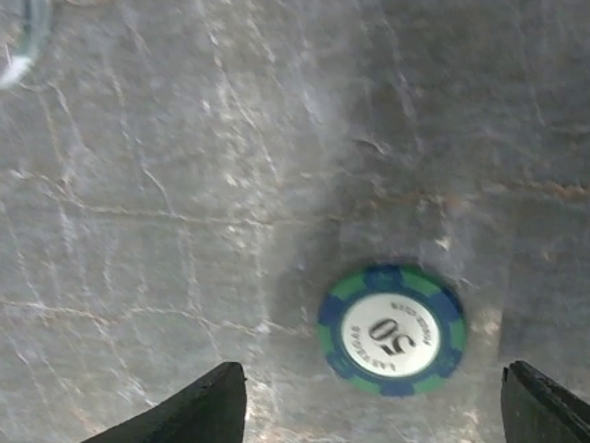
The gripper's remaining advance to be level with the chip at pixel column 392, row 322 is 13 millimetres.
